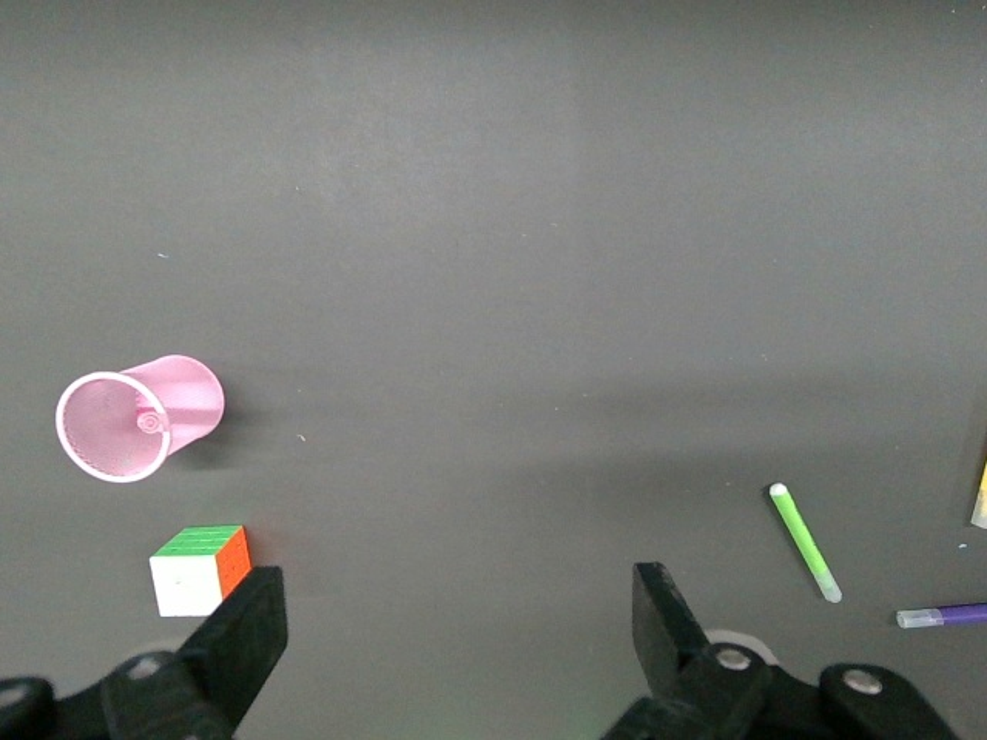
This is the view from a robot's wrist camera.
The pink cup is approximately 8.1 cm in width.
From the lens, the pink cup is about 51.6 cm away.
From the viewpoint of this photo, the puzzle cube at pixel x=204, y=561 is 52.6 cm away.
The puzzle cube at pixel x=204, y=561 and the pink cup at pixel x=125, y=420 are 14.2 cm apart.
